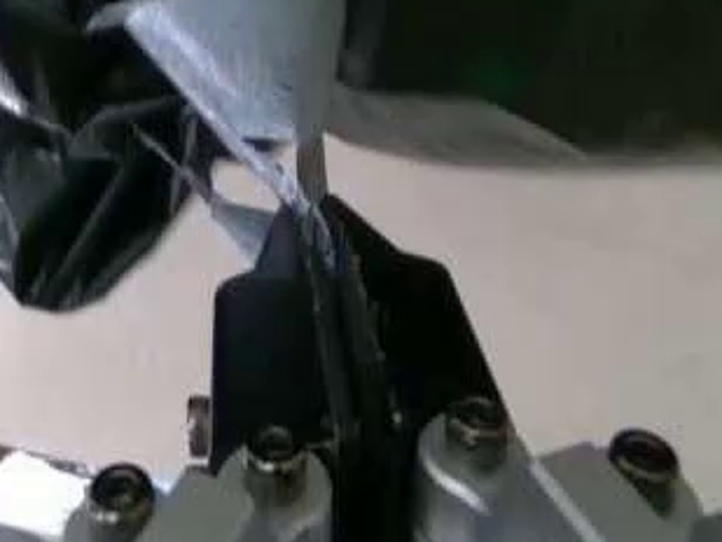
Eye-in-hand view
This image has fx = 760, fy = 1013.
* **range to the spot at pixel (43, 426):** 60.5 cm.
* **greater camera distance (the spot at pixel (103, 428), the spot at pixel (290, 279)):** The spot at pixel (103, 428).
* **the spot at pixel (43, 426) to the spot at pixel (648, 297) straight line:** 45.9 cm.
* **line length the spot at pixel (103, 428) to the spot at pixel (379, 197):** 31.5 cm.
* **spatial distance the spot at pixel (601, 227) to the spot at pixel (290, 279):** 35.0 cm.
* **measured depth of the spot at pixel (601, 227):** 44.3 cm.
